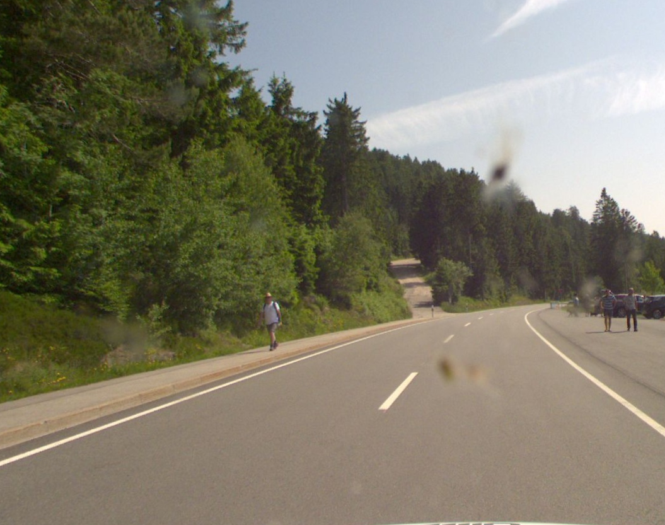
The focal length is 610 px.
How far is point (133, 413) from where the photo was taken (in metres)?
9.37

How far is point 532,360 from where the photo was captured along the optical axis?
13356 millimetres

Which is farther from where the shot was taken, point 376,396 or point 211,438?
point 376,396

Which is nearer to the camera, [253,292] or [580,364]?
[580,364]

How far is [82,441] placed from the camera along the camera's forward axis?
7.54 meters

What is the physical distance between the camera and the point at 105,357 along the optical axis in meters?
13.7

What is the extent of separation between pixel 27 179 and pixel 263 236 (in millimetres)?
8444

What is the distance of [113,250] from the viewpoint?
61.0 feet

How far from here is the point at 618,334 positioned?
2065cm

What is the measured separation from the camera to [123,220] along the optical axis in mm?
17981

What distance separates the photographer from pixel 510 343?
18.6m

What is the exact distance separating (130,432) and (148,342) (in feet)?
34.2

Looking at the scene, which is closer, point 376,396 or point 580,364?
point 376,396

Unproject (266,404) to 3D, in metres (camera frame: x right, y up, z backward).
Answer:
(-0.87, -2.07, -9.30)

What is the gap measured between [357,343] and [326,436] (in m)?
14.0

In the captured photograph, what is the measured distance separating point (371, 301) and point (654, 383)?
35657 millimetres

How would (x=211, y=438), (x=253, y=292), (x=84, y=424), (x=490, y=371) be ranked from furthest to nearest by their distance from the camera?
1. (x=253, y=292)
2. (x=490, y=371)
3. (x=84, y=424)
4. (x=211, y=438)

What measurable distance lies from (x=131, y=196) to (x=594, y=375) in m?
17.1

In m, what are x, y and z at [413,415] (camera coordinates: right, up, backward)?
(1.09, -1.94, -7.72)

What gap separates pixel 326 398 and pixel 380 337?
1466cm

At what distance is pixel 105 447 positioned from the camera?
7.14m

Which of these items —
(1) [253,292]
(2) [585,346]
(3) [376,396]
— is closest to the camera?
(3) [376,396]

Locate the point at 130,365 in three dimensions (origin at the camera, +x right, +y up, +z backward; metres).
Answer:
(-4.25, -2.28, -14.73)
